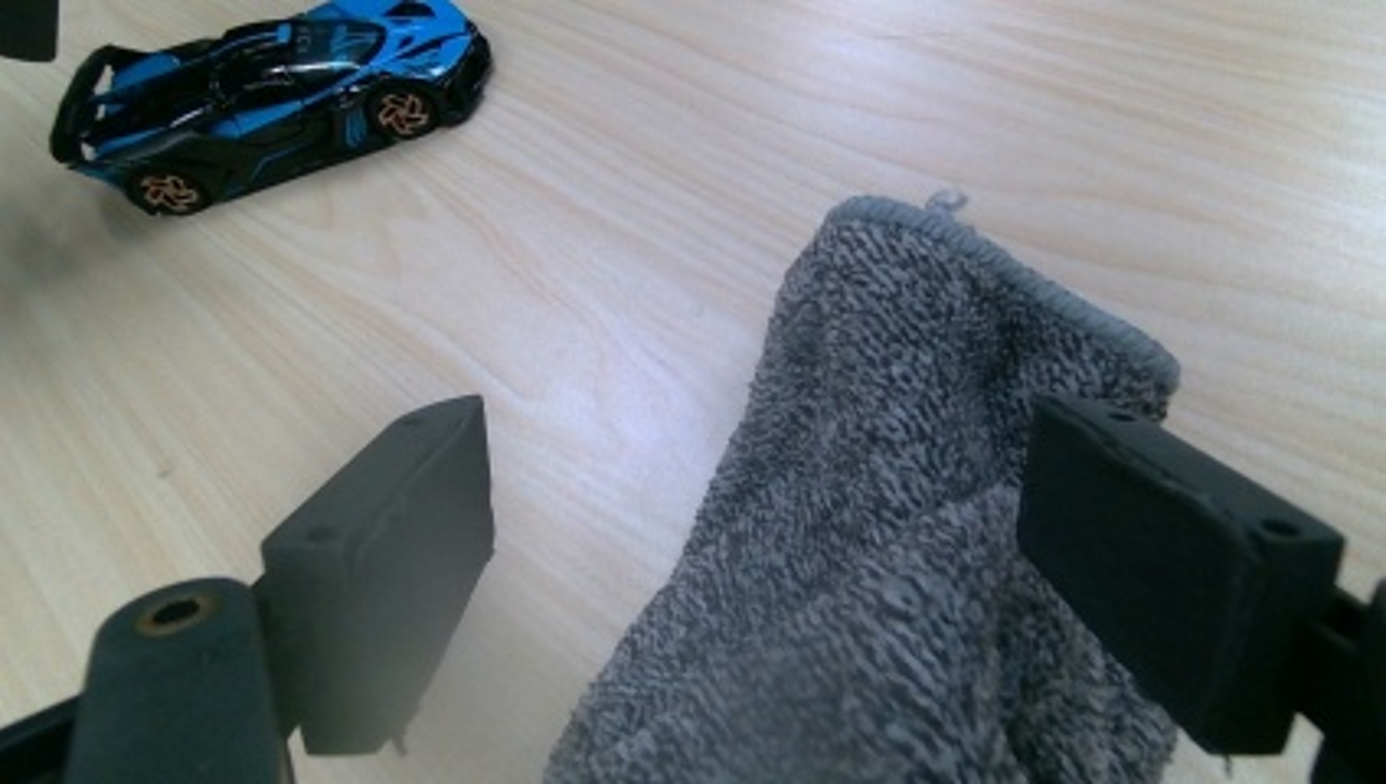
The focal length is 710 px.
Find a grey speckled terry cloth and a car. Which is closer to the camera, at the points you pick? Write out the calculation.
Grey speckled terry cloth: pixel (854, 648), depth ≈ 9.2 cm
Car: pixel (236, 109), depth ≈ 24.7 cm
Comparison: 9.2 < 24.7
Closer to the camera: grey speckled terry cloth
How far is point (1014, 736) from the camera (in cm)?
9.9
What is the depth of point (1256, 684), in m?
0.063
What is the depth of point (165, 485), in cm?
20.3
